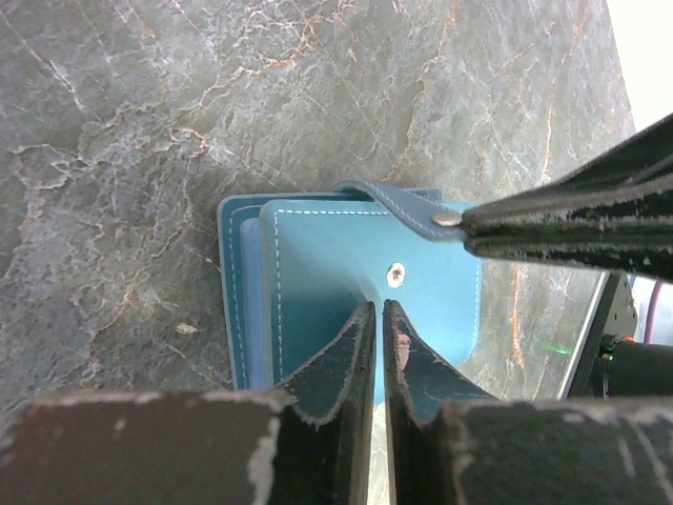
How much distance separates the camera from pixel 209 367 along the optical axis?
5.40 inches

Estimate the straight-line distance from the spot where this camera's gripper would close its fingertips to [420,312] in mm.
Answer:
27

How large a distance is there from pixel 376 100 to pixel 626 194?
4.65 inches

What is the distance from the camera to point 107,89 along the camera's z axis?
0.121 m

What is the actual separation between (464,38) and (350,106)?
0.099 meters

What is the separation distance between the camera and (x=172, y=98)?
132 mm

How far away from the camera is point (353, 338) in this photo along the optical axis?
0.351ft

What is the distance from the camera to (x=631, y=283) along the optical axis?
1.349 feet

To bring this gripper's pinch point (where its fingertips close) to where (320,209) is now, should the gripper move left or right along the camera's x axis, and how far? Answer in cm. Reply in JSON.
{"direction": "left", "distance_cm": 1.8}

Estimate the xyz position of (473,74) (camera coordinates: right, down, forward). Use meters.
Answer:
(0.074, -0.096, 0.238)

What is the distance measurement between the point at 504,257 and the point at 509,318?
161mm

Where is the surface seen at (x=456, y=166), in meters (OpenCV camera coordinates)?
(0.061, -0.043, 0.224)

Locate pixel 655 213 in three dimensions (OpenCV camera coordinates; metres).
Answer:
(0.065, -0.008, 0.086)

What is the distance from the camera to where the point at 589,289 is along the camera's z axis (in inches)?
13.66

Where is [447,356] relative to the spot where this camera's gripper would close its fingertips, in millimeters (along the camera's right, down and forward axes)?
(32, 24, 35)

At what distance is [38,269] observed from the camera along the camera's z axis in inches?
4.36

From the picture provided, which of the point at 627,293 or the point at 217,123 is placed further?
the point at 627,293

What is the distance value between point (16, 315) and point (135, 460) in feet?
0.313

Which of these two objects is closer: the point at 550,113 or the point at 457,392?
the point at 457,392

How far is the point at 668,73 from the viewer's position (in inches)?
17.00

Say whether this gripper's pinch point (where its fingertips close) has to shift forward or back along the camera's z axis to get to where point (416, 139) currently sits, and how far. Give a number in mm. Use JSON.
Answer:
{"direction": "forward", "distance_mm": 55}

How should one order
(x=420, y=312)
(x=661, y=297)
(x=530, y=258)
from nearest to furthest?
(x=530, y=258), (x=420, y=312), (x=661, y=297)

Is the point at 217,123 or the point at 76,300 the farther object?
the point at 217,123

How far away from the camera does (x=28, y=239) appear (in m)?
0.110

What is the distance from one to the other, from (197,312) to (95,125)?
55 mm

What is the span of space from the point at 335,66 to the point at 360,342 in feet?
0.373

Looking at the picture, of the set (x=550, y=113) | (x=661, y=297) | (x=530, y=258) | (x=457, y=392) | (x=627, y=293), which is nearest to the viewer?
(x=457, y=392)
